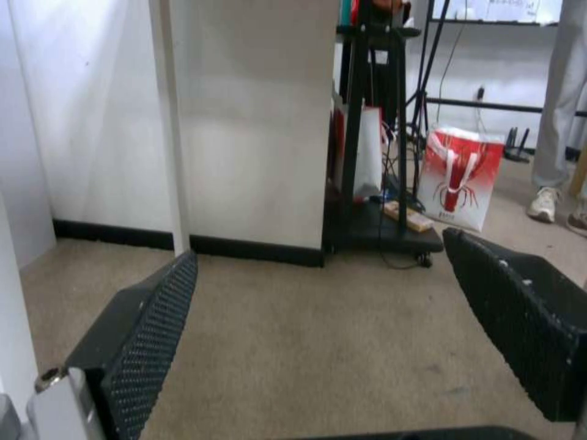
- Could you check which is nearer to the camera, pixel (352, 30) or pixel (511, 131)?
- pixel (352, 30)
- Would pixel (221, 104) be more than 200 centimetres from the camera in this shot?
- no
- Is pixel (358, 294) in excess of 100 centimetres from the lens?
- no
